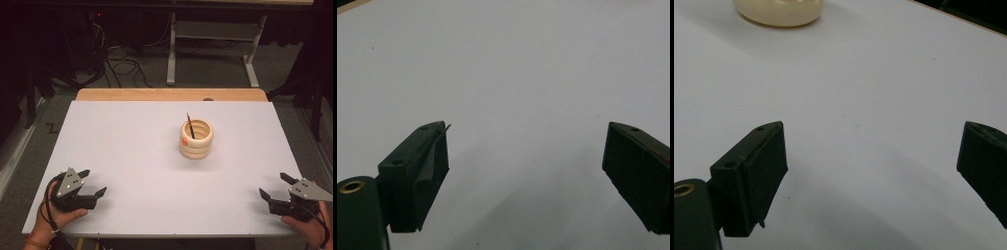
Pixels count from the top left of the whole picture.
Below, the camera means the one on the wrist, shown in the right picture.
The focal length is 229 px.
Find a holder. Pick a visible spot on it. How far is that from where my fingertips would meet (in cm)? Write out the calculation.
Where the fingertips would meet: at (870, 143), depth: about 11.2 cm
Holder: at (777, 12), depth: about 23.2 cm
Forward = object depth - fingertip depth = 23.2 - 11.2 = 12.0 cm
Right of the fingertips: about -8.5 cm
Down from the fingertips: about -12.5 cm
Total distance = sqrt(forward^2 + right^2 + down^2) = sqrt(12.0^2 + (-8.5)^2 + (-12.5)^2) = 19.3 cm
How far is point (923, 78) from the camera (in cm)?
23.1
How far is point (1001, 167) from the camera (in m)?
0.077
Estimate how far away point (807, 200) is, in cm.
12.7
